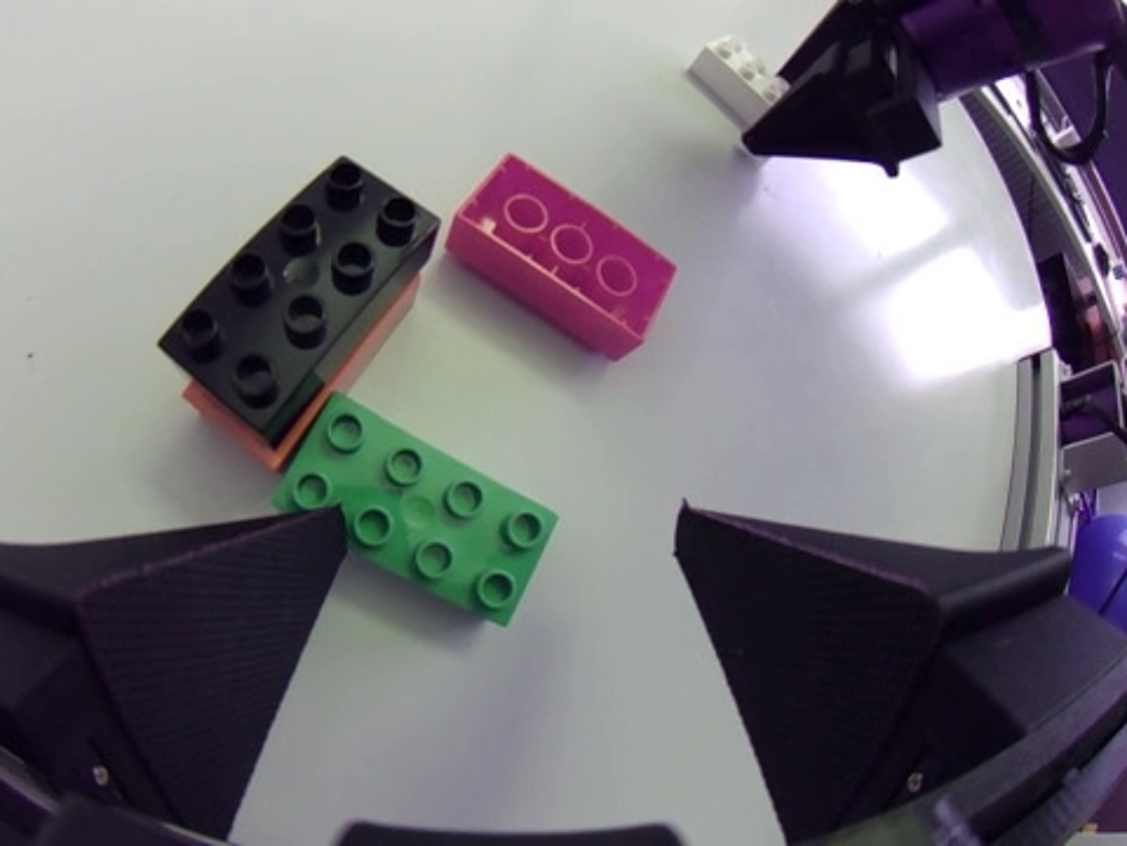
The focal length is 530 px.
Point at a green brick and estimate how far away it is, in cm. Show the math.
Pixel: (444, 527)
Opposite edges: (301, 447), (531, 575)
Apparent size = sqrt((531 - 301)^2 + (575 - 447)^2) = 263 px
Physical size ≈ 6.2 cm
Depth = focal length * physical size / apparent size = 530 * 6.2 / 263 = 12.5 cm
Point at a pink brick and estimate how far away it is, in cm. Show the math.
Pixel: (543, 245)
Opposite edges: (530, 305), (595, 208)
Apparent size = sqrt((595 - 530)^2 + (305 - 208)^2) = 117 px
Physical size ≈ 3.6 cm
Depth = focal length * physical size / apparent size = 530 * 3.6 / 117 = 16.3 cm
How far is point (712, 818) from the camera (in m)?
0.132
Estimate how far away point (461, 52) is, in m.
0.188
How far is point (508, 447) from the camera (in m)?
0.151
